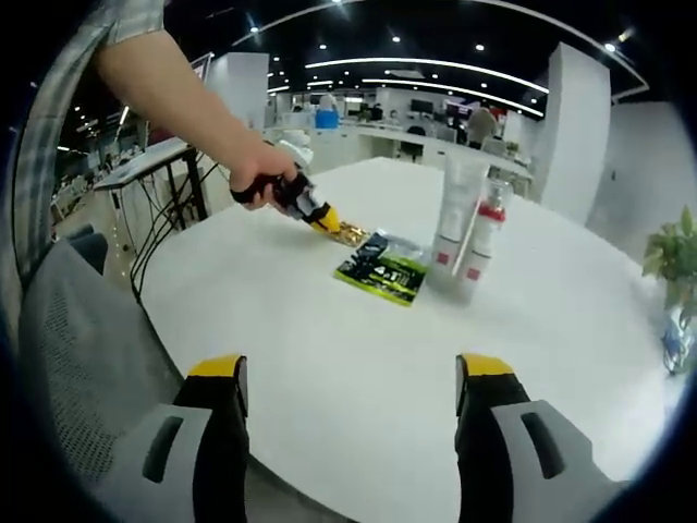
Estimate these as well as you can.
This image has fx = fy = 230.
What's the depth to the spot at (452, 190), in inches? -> 10.2in.
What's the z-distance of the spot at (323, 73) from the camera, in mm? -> 4473mm.
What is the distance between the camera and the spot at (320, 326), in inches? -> 10.3in.
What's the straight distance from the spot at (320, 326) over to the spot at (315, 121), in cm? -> 327.1cm.
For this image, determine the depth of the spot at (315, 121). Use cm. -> 281.5cm.
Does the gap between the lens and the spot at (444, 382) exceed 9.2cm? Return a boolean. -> True
